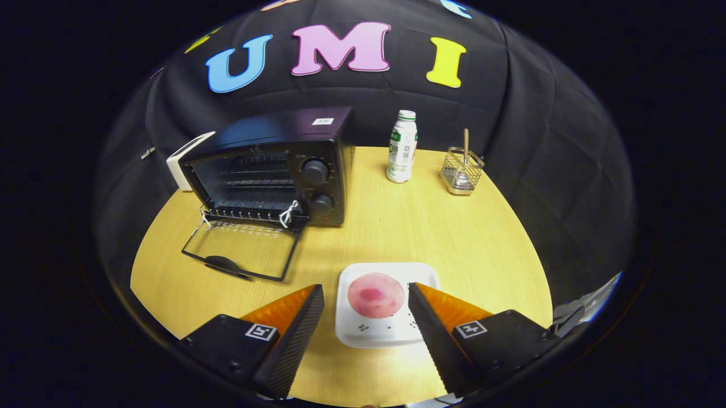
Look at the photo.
Q: i need the depth for the spot at pixel 475,237
(Unit: centimetres) A rough figure will do. Tell me briefly.
A: About 33 centimetres.
Q: Distance from camera to the spot at pixel 224,234: does it exceed 50 centimetres? True or false?
A: False.
Q: Is the separation between the spot at pixel 334,341 and the camera under 9 centimetres? True or false?
A: False.
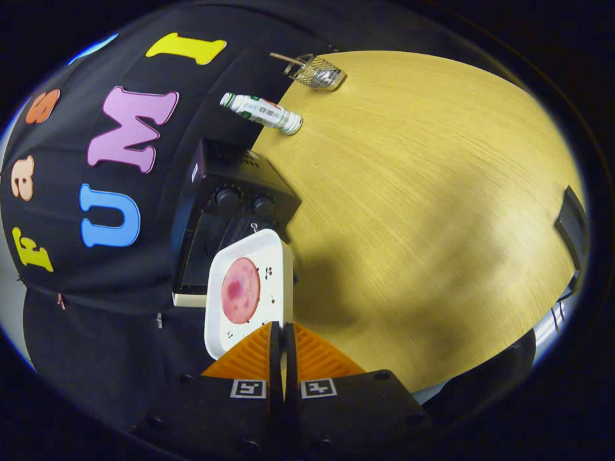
Q: i need the depth for the spot at pixel 178,243
(Unit: centimetres) A rough figure will do. Tell me briefly.
A: About 34 centimetres.
Q: Distance from camera to the spot at pixel 442,258: does it exceed 30 centimetres? True or false?
A: False.
Q: Is the separation between the spot at pixel 325,129 and the camera under 30 centimetres? True or false?
A: False.
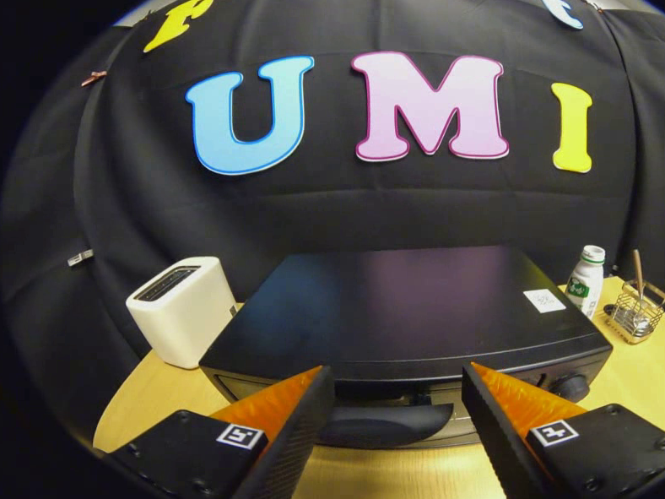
Q: i need the depth for the spot at pixel 243,230
(Unit: centimetres) A rough figure will do. Tell me briefly.
A: About 66 centimetres.
Q: Distance from camera to the spot at pixel 407,174: does it exceed 32 centimetres? True or false?
A: True.
Q: Is the separation between the spot at pixel 262,403 and the camera under 15 centimetres? True or false?
A: True.
